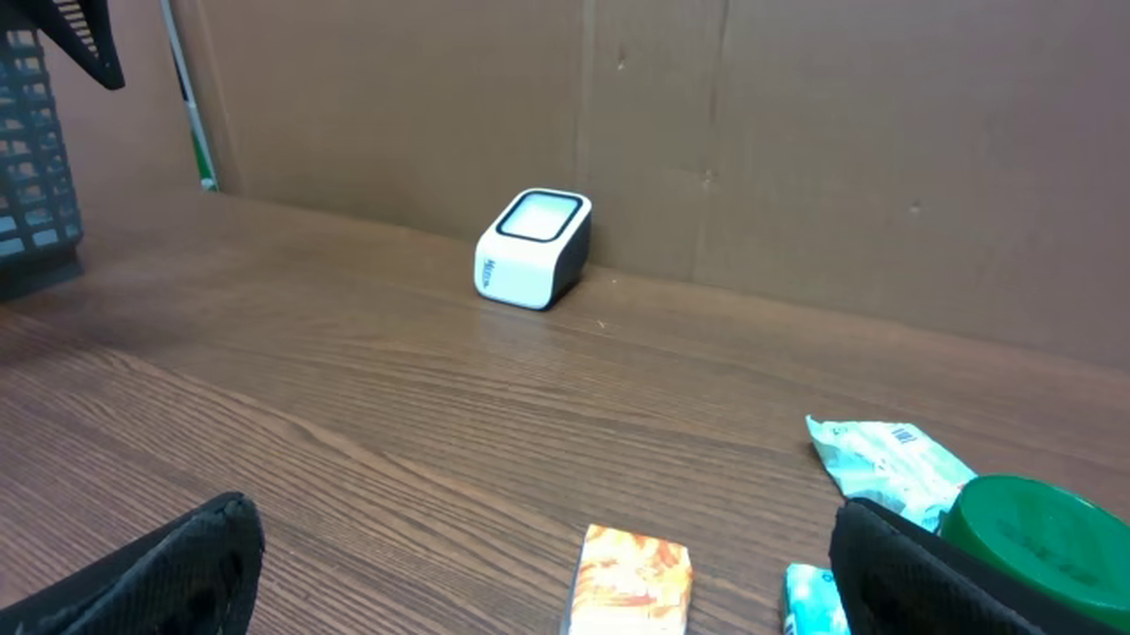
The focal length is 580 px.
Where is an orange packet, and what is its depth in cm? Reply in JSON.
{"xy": [632, 570], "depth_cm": 26.8}
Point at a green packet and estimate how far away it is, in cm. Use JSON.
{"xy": [802, 609], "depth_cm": 25.6}
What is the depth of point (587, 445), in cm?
39.0
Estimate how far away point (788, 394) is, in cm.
44.8
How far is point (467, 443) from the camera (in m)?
0.39
